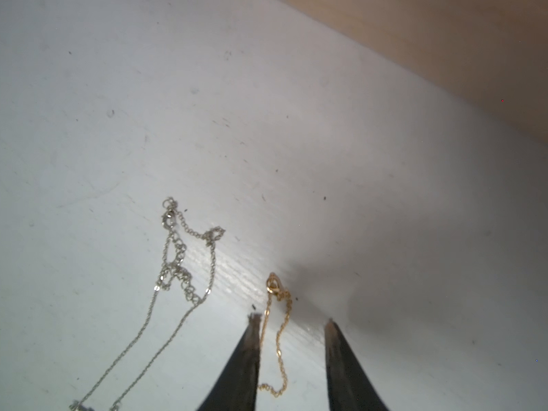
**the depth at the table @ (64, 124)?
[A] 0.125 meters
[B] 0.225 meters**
A

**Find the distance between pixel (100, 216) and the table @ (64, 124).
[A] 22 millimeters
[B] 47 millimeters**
B

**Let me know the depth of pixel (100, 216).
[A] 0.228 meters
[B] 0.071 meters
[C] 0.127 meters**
C

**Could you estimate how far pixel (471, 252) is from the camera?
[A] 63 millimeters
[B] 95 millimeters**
B

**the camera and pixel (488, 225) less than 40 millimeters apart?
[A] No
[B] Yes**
A

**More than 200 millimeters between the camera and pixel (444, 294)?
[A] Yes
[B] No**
B

